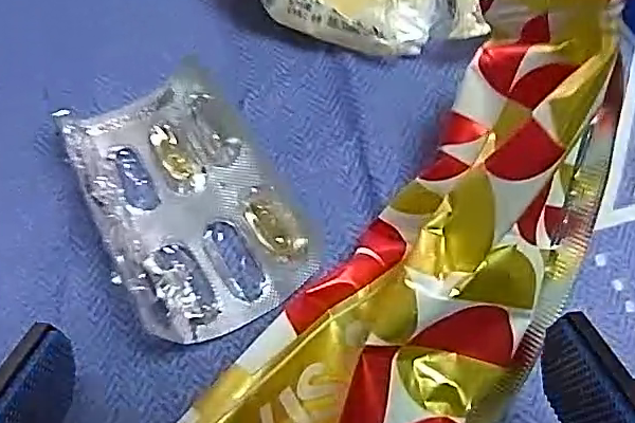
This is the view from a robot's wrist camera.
If the photo were rotated 180 degrees, which side would the blister pack @ (187, 217) end up on, left or right?
A. left
B. right
B

If the long red-and-gold wrapper @ (339, 380) rolls and bumps the blister pack @ (187, 217), does the blister pack @ (187, 217) get pushed right or left as the camera sees it?
A. left
B. right
A

If the picture were flipped upside down, would the blister pack @ (187, 217) be below the long red-and-gold wrapper @ (339, 380)?
A. yes
B. no
A

